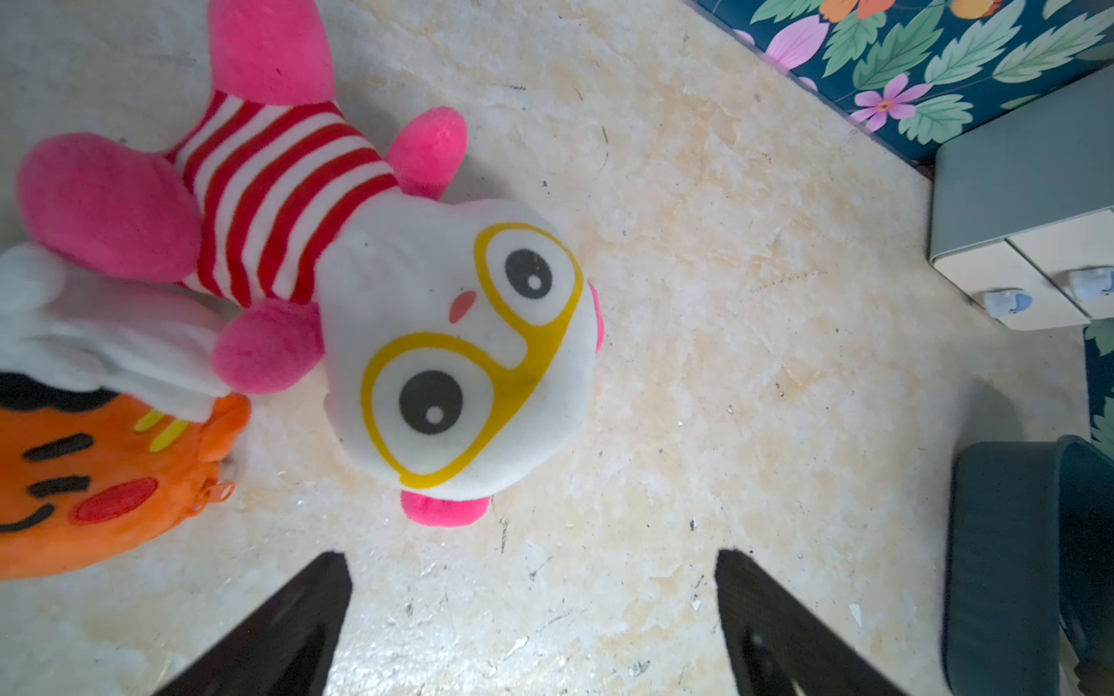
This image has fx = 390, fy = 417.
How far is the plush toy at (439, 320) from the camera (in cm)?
13.9
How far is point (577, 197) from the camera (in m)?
0.252
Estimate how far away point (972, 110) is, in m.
0.379
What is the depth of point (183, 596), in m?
0.161
